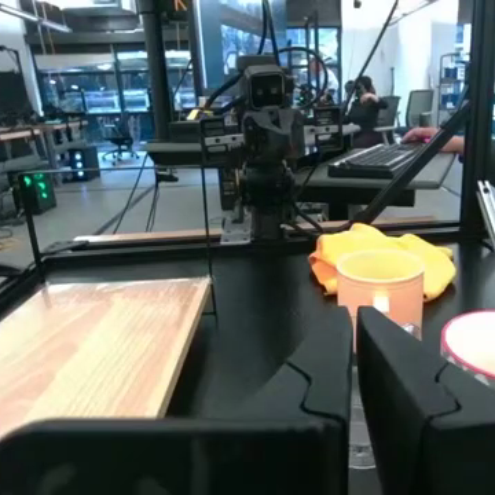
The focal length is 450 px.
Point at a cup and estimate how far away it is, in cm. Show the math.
Position in the image: (384, 266)
Opposite edges: (337, 290), (422, 294)
Size in pixels = √((422 − 337)² + (294 − 290)²) = 85 px
Real size ≈ 8.1 cm
Distance = focal length × real size / size in pixels = 450 × 8.1 / 85 = 42.9 cm
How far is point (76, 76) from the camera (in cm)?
496.9
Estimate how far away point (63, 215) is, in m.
4.080
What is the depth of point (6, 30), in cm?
472.8
